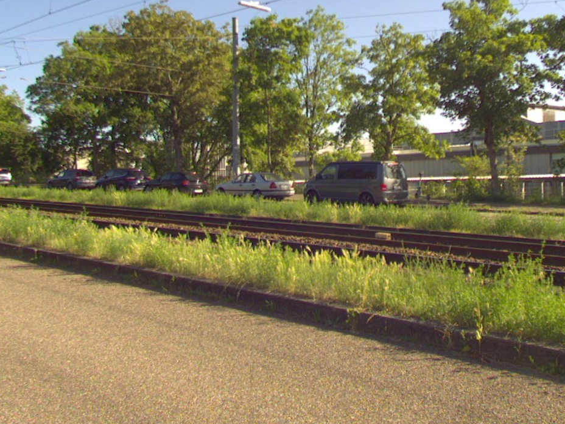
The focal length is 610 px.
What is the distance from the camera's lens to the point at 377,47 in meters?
34.7

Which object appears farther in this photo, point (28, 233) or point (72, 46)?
point (72, 46)

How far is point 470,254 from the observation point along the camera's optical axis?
10.6 m

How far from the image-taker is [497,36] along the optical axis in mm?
28325

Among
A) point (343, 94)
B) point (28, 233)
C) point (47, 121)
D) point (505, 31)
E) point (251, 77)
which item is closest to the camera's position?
point (28, 233)

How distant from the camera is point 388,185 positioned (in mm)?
23591

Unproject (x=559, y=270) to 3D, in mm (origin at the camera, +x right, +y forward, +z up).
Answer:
(4043, 8718, -828)

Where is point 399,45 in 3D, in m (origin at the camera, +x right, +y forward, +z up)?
(6.78, 34.25, 9.37)

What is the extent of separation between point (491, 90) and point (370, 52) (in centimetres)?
1095

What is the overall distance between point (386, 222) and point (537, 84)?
49.2ft

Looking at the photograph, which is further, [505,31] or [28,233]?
[505,31]

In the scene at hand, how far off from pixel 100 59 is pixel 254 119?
15331 millimetres

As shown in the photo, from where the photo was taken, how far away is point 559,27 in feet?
86.7

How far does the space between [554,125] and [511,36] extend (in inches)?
1215

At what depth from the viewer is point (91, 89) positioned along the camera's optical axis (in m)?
49.2

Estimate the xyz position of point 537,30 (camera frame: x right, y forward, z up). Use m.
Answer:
(11.62, 26.46, 7.96)

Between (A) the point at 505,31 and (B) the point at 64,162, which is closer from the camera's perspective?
(A) the point at 505,31

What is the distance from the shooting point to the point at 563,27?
1036 inches

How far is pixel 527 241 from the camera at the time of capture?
12143 millimetres

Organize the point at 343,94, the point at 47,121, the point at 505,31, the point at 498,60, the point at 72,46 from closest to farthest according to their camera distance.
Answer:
the point at 498,60
the point at 505,31
the point at 343,94
the point at 72,46
the point at 47,121

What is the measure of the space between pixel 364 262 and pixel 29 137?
206 feet

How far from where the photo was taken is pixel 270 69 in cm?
3598

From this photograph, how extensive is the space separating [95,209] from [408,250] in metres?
14.8
